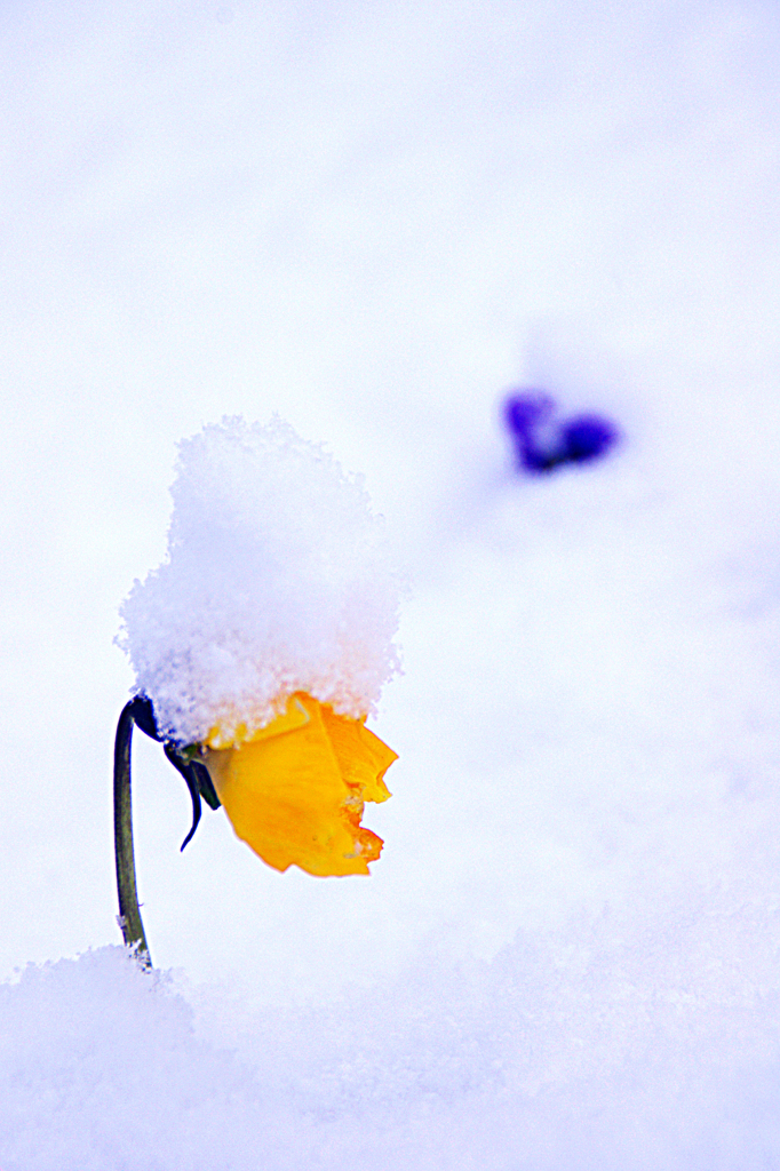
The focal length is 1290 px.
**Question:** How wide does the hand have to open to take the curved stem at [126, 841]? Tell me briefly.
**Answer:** 0.003 metres wide.

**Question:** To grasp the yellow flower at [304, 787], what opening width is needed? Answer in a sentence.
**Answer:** It measures about 0.031 metres.

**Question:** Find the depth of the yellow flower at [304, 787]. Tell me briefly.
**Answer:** Roughly 0.194 metres.

